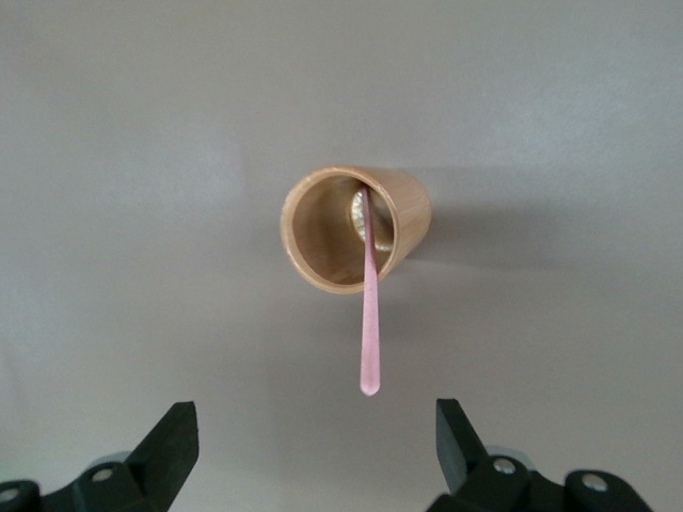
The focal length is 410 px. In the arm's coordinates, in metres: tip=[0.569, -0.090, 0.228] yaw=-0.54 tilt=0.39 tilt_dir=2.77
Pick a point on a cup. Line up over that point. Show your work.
Cup: at (321, 221)
Spot straight below the gripper: (358, 359)
Offset right in the picture ~ -0.068 m
Offset up in the picture ~ 0.059 m
Picture right, in the arm's axes = (cos(yaw), sin(yaw)) = (cos(-0.54), sin(-0.54)) = (0.858, -0.514)
Picture up, in the arm's axes = (-sin(yaw), cos(yaw)) = (0.514, 0.858)
Move = offset right * picture right + offset up * picture up = -0.068 * (0.858, -0.514) + 0.059 * (0.514, 0.858) = (-0.028, 0.086) m
Target = tip + move = (0.569, -0.090) + (-0.028, 0.086) = (0.541, -0.004) m
Length of the move = sqrt((-0.028)**2 + 0.086**2) = 0.090 m
Lined up already (within 0.02 m)? 0.090 >= 0.02, so no
